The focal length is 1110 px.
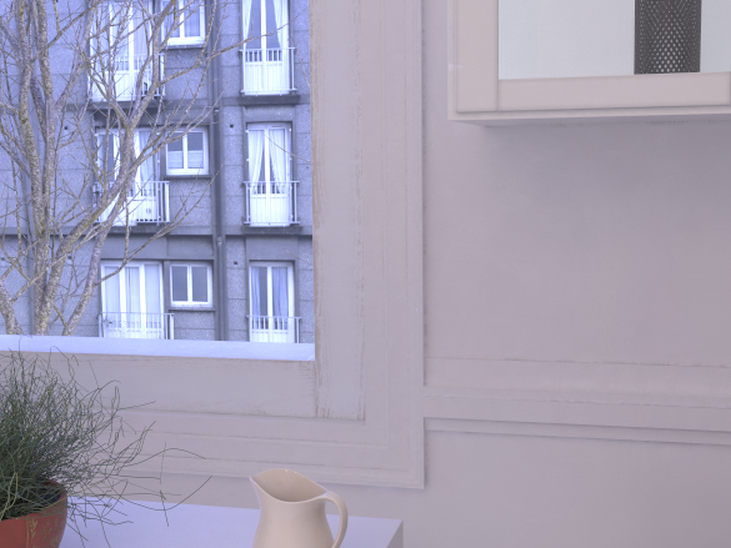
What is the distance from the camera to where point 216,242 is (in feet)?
18.4

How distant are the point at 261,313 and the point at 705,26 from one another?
427 cm

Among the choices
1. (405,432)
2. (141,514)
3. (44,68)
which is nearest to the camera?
(141,514)

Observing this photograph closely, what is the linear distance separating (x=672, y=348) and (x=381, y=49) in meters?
0.72

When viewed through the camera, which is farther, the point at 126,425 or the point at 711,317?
the point at 126,425

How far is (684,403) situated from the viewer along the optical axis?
1886 mm

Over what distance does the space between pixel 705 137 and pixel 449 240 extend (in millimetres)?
456

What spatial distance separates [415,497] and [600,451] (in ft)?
1.12

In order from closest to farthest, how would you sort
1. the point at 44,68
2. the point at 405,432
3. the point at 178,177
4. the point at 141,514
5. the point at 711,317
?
the point at 141,514 < the point at 711,317 < the point at 405,432 < the point at 44,68 < the point at 178,177

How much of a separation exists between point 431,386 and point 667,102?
0.71 meters

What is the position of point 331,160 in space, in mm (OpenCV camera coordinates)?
(-62, -208, 2029)

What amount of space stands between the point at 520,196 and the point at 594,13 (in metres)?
0.49

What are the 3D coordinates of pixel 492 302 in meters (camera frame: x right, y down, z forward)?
(0.22, 0.05, 1.96)

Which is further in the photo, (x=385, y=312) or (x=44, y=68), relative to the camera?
(x=44, y=68)

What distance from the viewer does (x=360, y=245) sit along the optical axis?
2034 millimetres

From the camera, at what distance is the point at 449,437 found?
2.00m

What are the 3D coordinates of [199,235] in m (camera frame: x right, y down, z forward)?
(-0.85, -0.20, 5.61)

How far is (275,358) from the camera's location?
2098 mm

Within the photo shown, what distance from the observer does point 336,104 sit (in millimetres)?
2015

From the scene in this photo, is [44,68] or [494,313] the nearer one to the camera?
[494,313]

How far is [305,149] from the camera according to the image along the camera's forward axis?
17.9 ft

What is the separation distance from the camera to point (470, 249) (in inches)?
77.0

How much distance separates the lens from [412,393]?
2.00m
